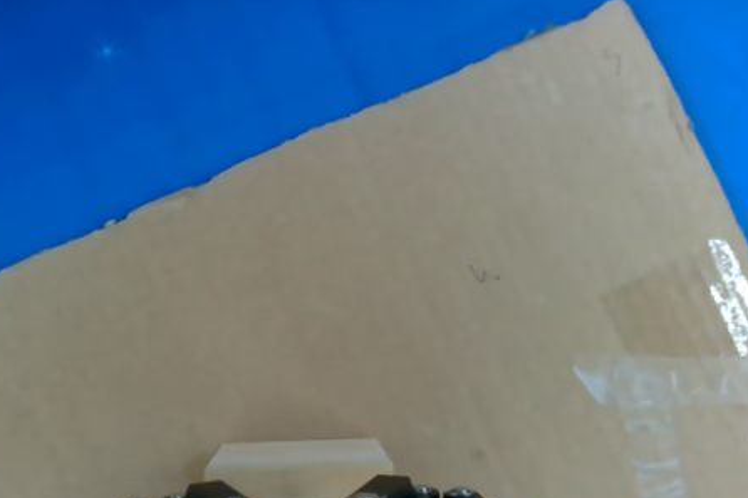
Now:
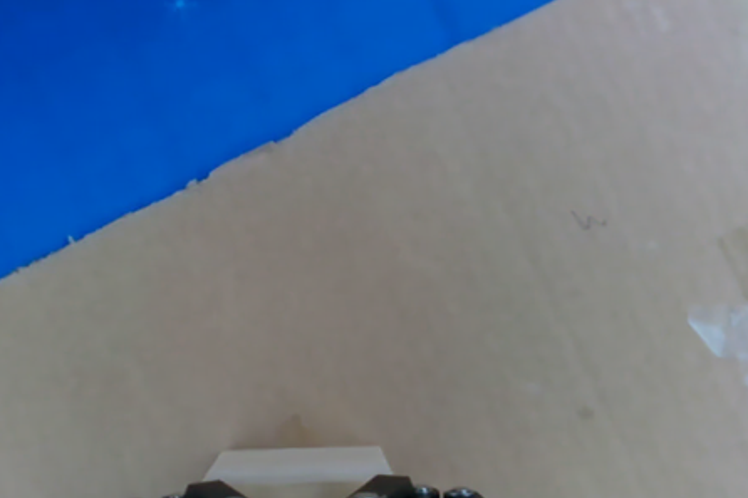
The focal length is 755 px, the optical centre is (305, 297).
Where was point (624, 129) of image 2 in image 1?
[519, 192]
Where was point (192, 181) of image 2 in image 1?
[110, 222]
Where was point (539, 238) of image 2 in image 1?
[440, 289]
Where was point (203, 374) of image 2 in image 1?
[114, 411]
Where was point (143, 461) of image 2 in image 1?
[49, 497]
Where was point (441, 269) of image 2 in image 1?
[349, 315]
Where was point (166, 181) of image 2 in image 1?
[87, 221]
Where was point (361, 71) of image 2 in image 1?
[279, 125]
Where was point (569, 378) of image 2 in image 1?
[465, 421]
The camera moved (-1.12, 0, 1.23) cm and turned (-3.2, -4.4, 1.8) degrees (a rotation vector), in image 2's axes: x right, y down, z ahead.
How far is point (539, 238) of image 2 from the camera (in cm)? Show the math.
Same point in image 1: (440, 289)
Lens distortion: small
Without the rotation = (440, 289) rotated by (3.2, 4.4, -1.8) degrees = (500, 241)
Parallax in x = 500 - 539 = -39 px
Pixels from centre = 500 - 305 = 195 px
Depth = (focal length * move right - pixels from centre * move ahead) / parallax = (755 * (-1.12) - 195 * 1.23) / (-39) = (-845.6 - 239.85) / (-39) = -1085.45 / (-39) = 27.8 cm
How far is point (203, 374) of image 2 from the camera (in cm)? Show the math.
Same point in image 1: (114, 411)
Lens distortion: small
Without the rotation = (114, 411) rotated by (3.2, 4.4, -1.8) degrees = (179, 372)
Parallax in x = 179 - 203 = -24 px
Pixels from centre = 179 - 305 = -126 px
Depth = (focal length * move right - pixels from centre * move ahead) / parallax = (755 * (-1.12) - (-126) * 1.23) / (-24) = (-845.6 - (-154.98)) / (-24) = -690.62 / (-24) = 28.8 cm
